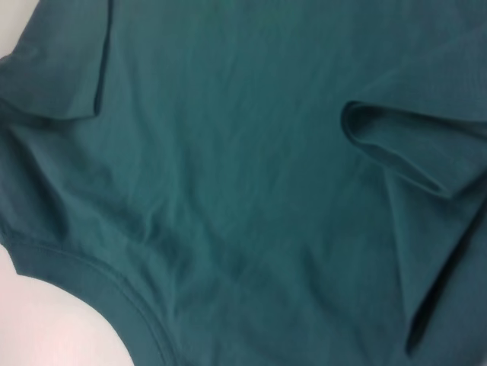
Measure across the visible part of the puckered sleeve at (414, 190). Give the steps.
Physical span ≈ 13.6 cm
Opposite edges: (414, 59), (414, 338)
Apparent span = 338 − 59 = 279 px
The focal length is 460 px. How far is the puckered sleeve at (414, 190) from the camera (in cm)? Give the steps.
Distance = focal length × physical span ÷ apparent span = 460 × 13.6 ÷ 279 = 22.4 cm
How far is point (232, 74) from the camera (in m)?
0.309
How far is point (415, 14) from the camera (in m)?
0.247
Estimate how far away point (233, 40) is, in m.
0.317
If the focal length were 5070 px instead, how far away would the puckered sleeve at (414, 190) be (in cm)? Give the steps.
Distance = focal length × physical span ÷ apparent span = 5070 × 13.6 ÷ 279 = 247.1 cm
